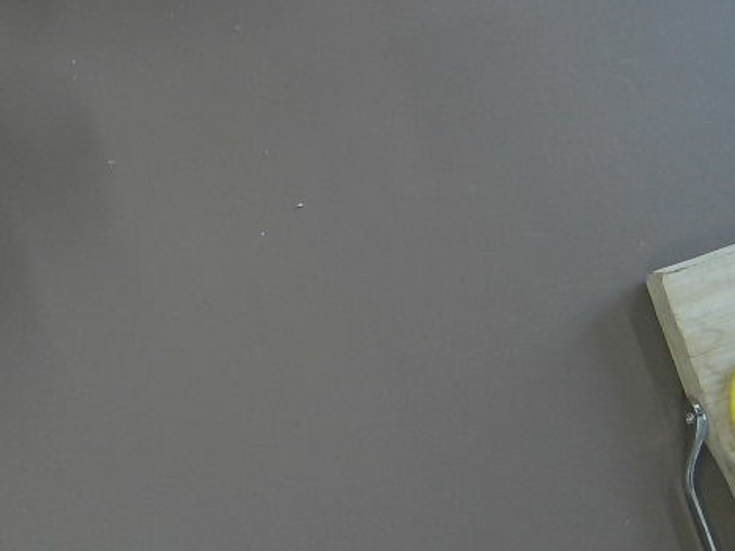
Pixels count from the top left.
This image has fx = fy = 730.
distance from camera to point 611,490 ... 34.8 centimetres.
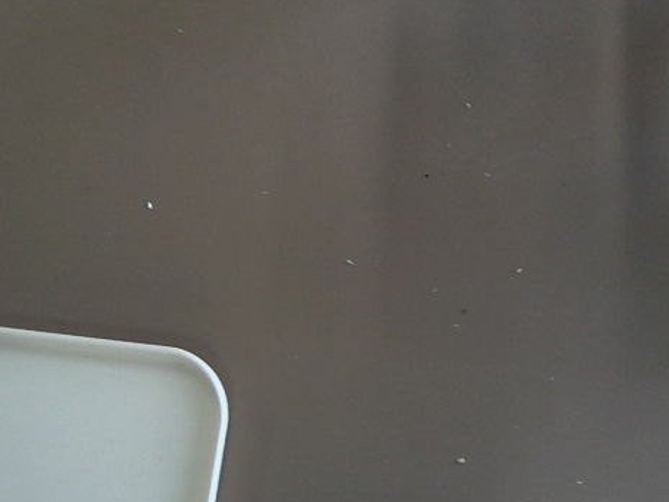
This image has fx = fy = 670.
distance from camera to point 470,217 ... 33.6 centimetres.
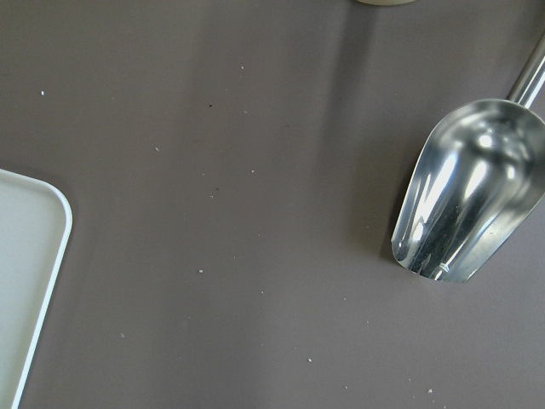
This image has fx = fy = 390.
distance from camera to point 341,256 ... 33.5 centimetres.
